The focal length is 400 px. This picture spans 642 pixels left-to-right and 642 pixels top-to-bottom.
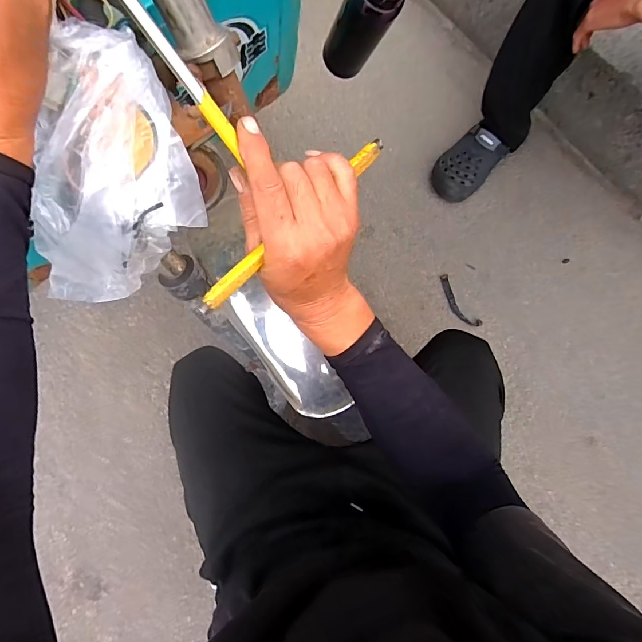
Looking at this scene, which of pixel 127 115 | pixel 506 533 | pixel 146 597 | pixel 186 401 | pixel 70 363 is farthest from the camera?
pixel 70 363

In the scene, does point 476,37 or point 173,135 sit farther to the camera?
point 476,37

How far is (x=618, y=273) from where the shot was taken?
3.190 feet

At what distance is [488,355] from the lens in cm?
67.9

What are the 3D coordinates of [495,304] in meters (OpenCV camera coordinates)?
(0.419, -0.040, 0.956)

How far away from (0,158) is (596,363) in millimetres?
1075

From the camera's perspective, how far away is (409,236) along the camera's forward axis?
3.233ft

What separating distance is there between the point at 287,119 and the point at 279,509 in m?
0.94

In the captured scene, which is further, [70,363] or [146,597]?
[70,363]

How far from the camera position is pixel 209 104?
0.811ft

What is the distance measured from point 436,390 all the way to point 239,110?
1.071 ft

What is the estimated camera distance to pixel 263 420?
0.66 m

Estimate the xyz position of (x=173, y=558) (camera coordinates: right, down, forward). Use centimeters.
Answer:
(-31.3, 50.6, 85.7)

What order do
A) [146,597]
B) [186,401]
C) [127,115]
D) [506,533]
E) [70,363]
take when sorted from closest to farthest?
1. [127,115]
2. [506,533]
3. [186,401]
4. [146,597]
5. [70,363]

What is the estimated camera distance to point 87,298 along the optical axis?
31.8 centimetres

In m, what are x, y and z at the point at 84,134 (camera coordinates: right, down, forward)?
(-0.160, -0.127, 0.276)

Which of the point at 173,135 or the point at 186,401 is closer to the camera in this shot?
the point at 173,135

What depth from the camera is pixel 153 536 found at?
0.87 m

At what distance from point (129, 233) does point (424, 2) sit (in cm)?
112.3

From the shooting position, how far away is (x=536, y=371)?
0.92 m

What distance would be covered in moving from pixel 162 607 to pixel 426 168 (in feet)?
3.74

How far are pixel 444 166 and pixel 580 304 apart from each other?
465mm

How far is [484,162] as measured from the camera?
3.112ft
